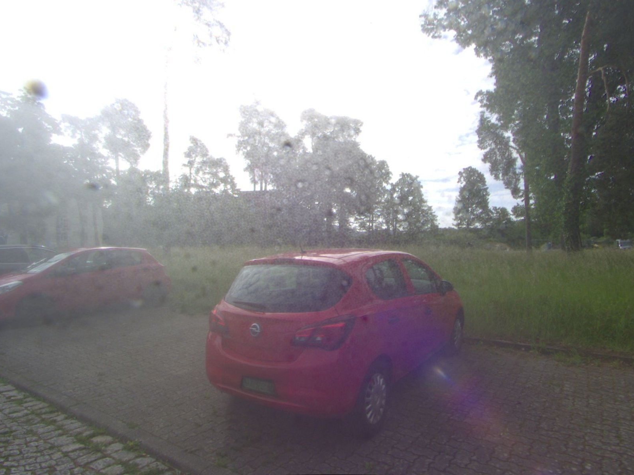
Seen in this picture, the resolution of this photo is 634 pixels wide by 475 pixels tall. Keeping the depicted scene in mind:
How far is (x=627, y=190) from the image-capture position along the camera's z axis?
16161 mm

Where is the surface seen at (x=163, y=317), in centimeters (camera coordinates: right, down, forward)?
(-328, 165, 843)

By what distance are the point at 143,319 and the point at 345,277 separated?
6420mm

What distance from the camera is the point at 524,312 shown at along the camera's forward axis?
19.6 feet

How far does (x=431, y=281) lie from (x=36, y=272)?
7.76m

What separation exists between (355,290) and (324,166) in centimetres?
5786

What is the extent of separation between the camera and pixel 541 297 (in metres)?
6.15

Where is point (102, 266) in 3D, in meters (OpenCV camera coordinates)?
(-4.81, 0.64, 8.93)

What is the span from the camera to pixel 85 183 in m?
77.3

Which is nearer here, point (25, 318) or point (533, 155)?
point (25, 318)

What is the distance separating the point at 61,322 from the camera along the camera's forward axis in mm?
8073

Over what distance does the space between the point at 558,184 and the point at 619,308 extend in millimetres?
21824

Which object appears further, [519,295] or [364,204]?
[364,204]

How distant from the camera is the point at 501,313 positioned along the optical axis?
20.3ft

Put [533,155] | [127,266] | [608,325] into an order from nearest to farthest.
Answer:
[608,325], [127,266], [533,155]

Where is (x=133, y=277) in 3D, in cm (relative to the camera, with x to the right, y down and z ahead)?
(-436, 92, 943)

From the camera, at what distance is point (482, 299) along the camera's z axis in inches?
260

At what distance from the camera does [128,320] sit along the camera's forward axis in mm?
8016

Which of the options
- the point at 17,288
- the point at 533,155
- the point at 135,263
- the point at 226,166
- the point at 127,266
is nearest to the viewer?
the point at 17,288

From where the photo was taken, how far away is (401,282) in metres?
4.08

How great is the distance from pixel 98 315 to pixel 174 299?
1828mm

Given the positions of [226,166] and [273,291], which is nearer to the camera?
[273,291]

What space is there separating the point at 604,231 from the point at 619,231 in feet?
2.31
